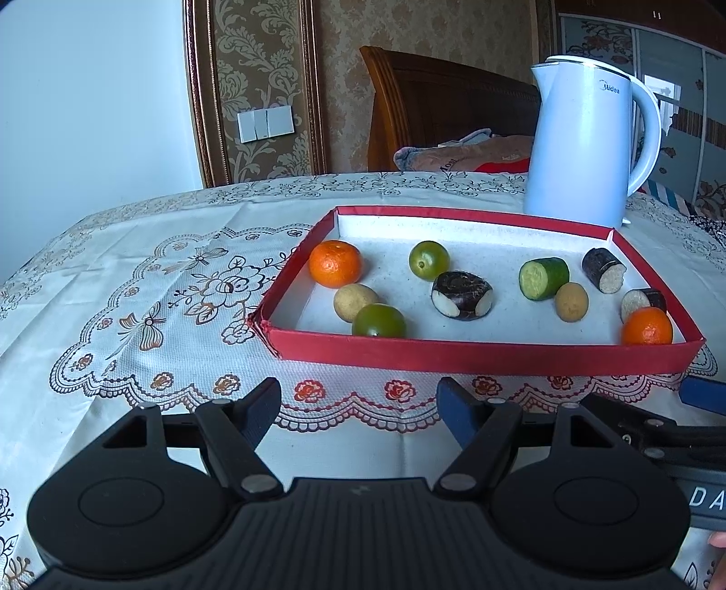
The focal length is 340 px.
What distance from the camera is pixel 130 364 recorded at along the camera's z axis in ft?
0.668

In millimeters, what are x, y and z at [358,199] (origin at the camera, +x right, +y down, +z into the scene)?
(-1, -143, 457)

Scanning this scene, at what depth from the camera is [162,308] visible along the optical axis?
26.0 cm

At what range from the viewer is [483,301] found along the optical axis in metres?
0.222

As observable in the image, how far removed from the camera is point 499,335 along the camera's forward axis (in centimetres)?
21.9

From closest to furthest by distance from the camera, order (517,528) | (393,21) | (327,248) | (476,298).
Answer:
(517,528) < (476,298) < (327,248) < (393,21)

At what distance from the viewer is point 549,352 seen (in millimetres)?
168

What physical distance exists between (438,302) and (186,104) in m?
0.839

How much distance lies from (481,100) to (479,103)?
3.5 centimetres

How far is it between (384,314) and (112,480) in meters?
0.167

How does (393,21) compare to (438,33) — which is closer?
(393,21)

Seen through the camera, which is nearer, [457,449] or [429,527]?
[429,527]

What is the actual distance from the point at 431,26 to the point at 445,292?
155.9 cm

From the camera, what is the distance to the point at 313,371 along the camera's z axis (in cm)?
20.3

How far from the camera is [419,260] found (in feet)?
0.870

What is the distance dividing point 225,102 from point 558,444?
0.967 metres

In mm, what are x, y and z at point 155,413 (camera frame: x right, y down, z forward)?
(-57, 31, 79)

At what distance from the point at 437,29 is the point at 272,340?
5.435ft

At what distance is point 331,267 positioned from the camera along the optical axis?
257 millimetres

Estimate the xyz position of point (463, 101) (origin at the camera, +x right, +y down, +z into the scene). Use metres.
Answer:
(0.474, -0.910, 1.300)

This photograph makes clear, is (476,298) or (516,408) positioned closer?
(516,408)

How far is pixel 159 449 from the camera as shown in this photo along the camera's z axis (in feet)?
0.210

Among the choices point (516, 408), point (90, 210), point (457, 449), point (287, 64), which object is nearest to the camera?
point (516, 408)
